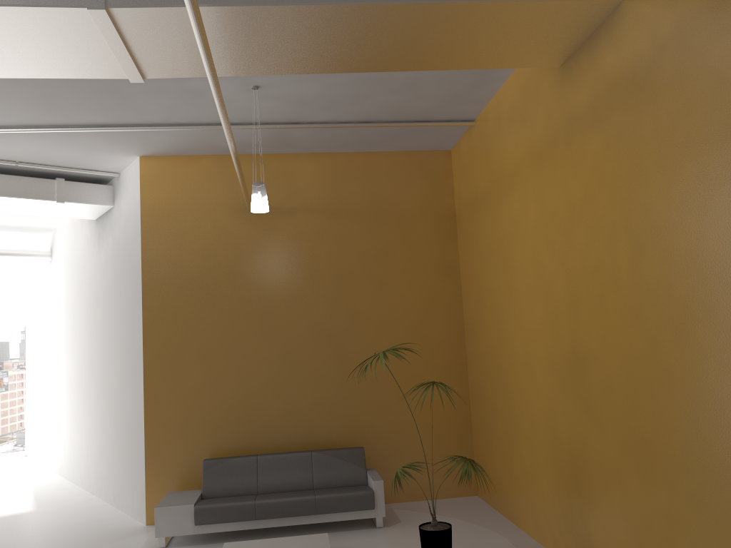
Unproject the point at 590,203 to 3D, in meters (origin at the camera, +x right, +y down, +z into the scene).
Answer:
(1.67, -0.53, 4.70)

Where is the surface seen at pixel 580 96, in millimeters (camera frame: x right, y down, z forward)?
(1624, -1343, 4791)

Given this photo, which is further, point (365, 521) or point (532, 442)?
point (365, 521)

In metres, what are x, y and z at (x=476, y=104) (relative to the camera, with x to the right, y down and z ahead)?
(1.21, -1.85, 6.92)

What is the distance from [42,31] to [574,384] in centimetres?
456

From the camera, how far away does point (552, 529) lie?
18.6 ft

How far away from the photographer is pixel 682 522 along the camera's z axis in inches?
148

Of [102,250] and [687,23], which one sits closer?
[687,23]

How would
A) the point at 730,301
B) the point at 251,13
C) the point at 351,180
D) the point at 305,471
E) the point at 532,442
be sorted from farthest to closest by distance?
the point at 351,180 → the point at 305,471 → the point at 532,442 → the point at 251,13 → the point at 730,301

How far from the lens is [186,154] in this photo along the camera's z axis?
803 cm

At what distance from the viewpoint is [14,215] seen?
10748 mm

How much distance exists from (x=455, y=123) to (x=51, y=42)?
4494mm

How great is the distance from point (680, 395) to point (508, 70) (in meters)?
3.60

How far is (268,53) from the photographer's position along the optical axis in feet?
14.6

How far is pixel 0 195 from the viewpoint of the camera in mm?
8034

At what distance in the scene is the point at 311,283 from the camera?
806cm

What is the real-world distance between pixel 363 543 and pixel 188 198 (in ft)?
15.1

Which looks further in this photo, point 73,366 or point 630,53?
point 73,366

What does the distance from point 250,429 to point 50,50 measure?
4.96m

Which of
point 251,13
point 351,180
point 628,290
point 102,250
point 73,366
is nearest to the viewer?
point 251,13

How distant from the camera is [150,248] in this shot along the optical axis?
25.8 ft

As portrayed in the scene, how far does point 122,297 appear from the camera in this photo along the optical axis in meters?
8.44

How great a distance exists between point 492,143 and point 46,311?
9.76 m
